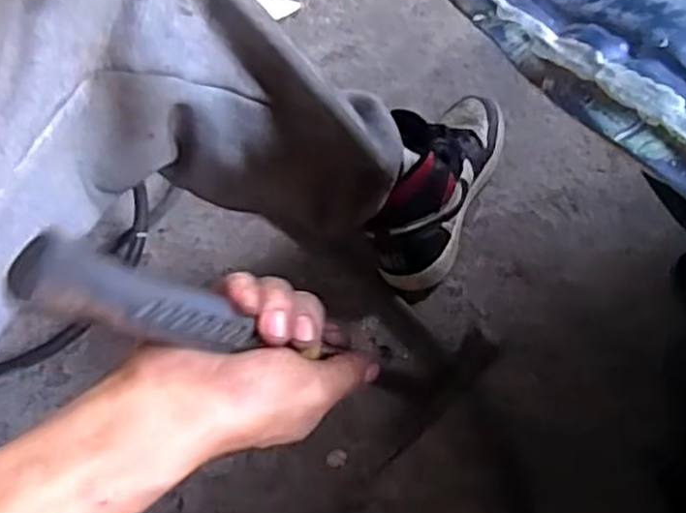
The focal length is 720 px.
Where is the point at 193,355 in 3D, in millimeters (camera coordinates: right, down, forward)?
(-67, 47, 343)

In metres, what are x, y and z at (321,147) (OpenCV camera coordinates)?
(-0.015, -0.091, 0.635)

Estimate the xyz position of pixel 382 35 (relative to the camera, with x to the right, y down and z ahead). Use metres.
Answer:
(0.065, -0.325, 1.108)

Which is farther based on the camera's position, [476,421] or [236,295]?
[476,421]

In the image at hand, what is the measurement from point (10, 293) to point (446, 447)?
0.453 m

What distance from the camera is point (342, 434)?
710 millimetres

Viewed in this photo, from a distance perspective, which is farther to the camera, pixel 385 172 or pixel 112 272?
pixel 385 172

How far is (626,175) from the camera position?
83.5 cm

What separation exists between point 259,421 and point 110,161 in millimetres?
318

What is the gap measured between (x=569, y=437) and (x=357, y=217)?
28.4cm

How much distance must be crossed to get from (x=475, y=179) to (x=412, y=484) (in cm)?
35.4

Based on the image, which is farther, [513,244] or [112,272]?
[513,244]

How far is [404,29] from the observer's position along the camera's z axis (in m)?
1.116

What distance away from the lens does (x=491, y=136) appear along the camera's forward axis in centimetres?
84.6

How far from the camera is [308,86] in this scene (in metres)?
0.609

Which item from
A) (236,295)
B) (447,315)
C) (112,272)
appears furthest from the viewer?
(447,315)

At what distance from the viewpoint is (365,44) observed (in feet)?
3.614

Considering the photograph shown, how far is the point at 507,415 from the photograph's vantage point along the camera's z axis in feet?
2.190

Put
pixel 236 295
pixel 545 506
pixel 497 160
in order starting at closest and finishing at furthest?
1. pixel 236 295
2. pixel 545 506
3. pixel 497 160

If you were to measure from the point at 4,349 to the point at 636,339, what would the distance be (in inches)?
26.89

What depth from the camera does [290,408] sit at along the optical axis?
344 mm

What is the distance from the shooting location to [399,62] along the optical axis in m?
1.055

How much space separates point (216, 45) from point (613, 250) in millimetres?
448
